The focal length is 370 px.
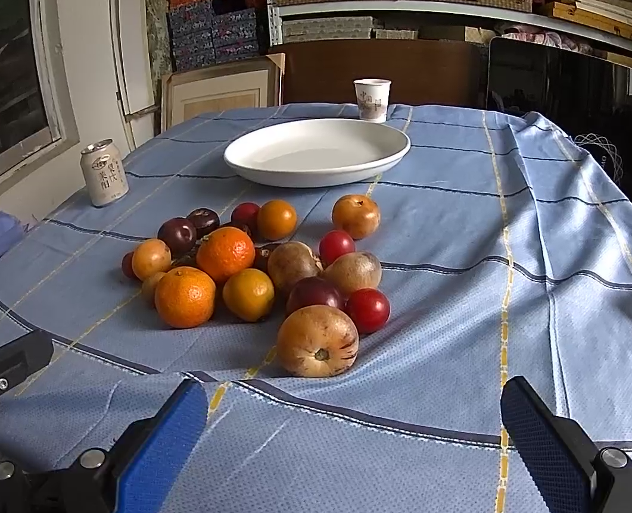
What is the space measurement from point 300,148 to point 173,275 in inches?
14.76

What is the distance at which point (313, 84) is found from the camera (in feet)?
4.871

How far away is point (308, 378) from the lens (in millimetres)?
201

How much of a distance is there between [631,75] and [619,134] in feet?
0.868

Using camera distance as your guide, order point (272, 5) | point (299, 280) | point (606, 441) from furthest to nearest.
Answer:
point (272, 5), point (299, 280), point (606, 441)

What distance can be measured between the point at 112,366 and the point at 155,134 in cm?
182.0

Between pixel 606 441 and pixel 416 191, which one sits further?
pixel 416 191

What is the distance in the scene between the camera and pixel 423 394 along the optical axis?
19.7 cm

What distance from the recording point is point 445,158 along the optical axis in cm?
51.1

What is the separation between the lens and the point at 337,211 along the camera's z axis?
337 mm

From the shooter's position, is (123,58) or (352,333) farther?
(123,58)

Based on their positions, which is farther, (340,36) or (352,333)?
(340,36)

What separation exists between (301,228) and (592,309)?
11.16 inches

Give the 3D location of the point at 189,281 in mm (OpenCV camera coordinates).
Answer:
(-91, 17, 252)

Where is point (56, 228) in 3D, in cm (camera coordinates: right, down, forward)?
(-39.5, -4.9, 45.4)

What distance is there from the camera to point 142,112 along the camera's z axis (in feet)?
5.256

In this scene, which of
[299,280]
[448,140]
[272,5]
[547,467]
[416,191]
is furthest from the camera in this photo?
[272,5]

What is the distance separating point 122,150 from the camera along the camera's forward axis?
61.06 inches

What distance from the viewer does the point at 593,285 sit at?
0.249 m

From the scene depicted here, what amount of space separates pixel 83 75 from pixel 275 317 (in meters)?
1.622

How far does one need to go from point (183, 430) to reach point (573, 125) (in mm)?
1569

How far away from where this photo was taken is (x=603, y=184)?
390 mm

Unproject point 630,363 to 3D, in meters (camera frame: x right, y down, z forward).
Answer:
(0.224, 0.075, 0.183)
